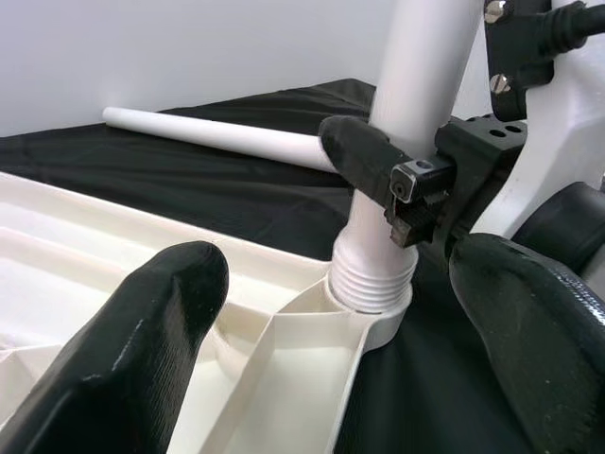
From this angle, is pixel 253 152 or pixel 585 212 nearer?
pixel 585 212

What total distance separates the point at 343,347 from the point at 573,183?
0.506 feet

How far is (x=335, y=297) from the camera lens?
22.0 centimetres

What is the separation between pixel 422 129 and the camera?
0.478 ft

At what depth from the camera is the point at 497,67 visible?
11.1 centimetres

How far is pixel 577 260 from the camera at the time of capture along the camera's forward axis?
108mm

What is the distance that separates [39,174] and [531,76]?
0.510m

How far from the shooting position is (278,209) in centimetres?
39.6

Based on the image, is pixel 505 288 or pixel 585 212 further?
pixel 585 212

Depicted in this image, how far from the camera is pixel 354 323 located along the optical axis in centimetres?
21.7

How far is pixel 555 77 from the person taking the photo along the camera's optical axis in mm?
100

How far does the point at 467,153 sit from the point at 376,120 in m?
0.042

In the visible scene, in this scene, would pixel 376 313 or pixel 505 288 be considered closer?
pixel 505 288

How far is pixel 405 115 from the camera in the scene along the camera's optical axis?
14.4 cm

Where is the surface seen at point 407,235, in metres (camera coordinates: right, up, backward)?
(0.034, -0.003, -0.134)

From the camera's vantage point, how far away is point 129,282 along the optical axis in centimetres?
7.0

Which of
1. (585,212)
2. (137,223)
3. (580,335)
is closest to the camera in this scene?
(580,335)

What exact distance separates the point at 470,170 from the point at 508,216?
0.063 ft

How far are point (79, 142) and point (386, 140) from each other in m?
0.507

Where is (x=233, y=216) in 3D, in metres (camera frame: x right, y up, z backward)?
(-0.079, 0.011, -0.387)

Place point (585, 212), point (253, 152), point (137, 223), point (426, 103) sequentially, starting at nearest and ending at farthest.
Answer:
point (585, 212)
point (426, 103)
point (137, 223)
point (253, 152)

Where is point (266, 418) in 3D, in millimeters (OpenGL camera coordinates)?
(-23, -100, -196)

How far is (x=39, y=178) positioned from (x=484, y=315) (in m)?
0.502
